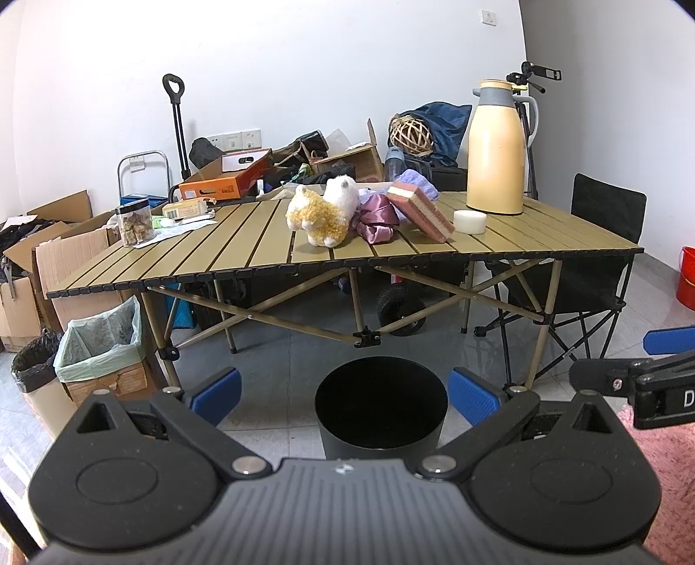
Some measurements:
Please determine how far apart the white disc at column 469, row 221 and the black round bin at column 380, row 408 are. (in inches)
Roughly 16.2 in.

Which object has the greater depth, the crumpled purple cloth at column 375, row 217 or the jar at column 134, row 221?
Probably the jar.

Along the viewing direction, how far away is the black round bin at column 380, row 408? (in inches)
25.5 in or so.

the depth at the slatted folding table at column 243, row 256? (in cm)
Its depth is about 48.3 cm.

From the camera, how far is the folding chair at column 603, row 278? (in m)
Roughly 0.735 m.

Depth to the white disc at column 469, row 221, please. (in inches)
The white disc at column 469, row 221 sits about 20.7 in away.

